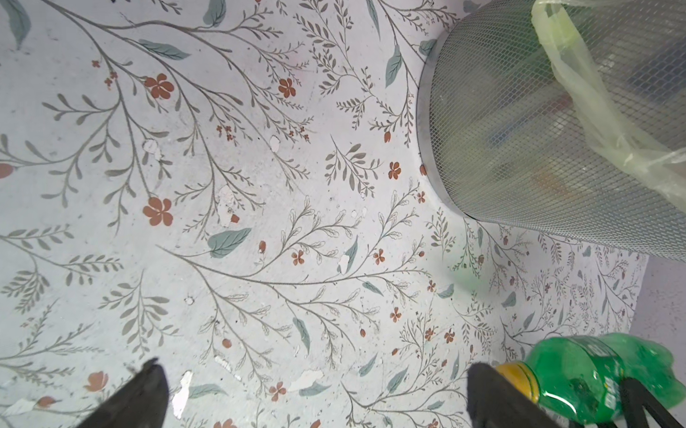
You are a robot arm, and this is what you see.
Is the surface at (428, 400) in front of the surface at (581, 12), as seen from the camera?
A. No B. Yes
A
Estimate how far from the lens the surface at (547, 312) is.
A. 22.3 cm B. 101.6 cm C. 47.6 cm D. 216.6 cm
C
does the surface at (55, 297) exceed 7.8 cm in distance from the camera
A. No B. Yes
B
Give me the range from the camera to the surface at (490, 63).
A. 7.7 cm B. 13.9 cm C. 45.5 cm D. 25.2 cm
D
